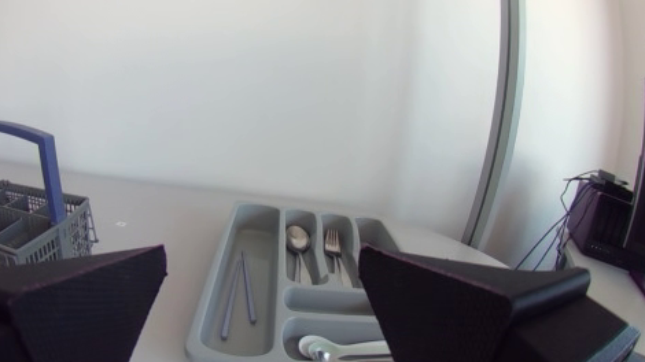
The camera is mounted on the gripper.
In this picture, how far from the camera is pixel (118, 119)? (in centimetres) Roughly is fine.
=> approximately 68cm
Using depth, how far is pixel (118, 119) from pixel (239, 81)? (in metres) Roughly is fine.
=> approximately 0.34m
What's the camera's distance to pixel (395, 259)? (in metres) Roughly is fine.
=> approximately 0.08m
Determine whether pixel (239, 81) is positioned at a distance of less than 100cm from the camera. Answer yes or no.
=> yes
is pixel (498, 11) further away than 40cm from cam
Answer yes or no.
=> yes
